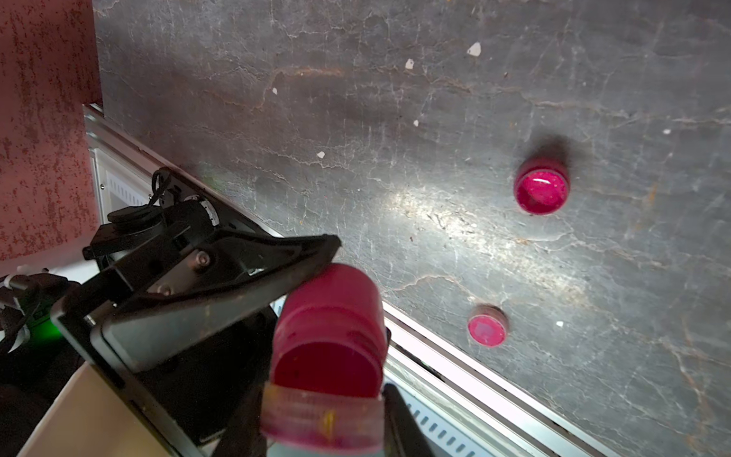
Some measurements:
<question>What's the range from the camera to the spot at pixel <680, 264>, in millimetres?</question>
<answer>243</answer>
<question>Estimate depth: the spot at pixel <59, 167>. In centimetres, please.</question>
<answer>49.4</answer>
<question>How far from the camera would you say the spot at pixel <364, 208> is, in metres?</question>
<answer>0.328</answer>
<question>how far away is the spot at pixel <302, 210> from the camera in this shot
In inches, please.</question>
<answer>14.3</answer>
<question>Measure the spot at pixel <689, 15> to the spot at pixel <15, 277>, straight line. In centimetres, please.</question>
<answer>44.6</answer>
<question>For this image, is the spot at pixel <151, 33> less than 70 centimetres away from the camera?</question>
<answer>Yes</answer>
